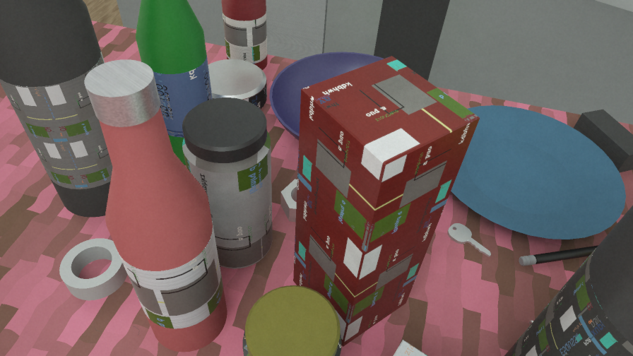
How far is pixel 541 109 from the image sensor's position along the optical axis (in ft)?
1.986

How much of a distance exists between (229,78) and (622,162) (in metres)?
0.458

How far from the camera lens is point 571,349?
9.98 inches

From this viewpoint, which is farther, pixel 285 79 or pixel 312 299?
pixel 285 79

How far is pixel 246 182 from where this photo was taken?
1.086 feet

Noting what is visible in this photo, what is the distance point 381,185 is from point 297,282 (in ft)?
0.637

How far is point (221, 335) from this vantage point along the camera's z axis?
0.368 m

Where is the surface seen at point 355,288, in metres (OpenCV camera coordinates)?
(0.026, 0.073, 0.303)

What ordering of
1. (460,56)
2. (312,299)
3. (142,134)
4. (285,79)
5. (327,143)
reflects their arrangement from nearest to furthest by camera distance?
(142,134), (327,143), (312,299), (285,79), (460,56)

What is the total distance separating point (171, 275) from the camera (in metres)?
0.280

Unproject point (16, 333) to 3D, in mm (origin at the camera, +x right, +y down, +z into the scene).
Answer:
(-234, 122, 359)

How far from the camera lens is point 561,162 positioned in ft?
1.734

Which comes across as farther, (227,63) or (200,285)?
(227,63)

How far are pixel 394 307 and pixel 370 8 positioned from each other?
8.731ft

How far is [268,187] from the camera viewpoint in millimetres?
362

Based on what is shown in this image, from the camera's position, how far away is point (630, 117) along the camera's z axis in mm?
2159

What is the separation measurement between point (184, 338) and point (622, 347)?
0.903 feet
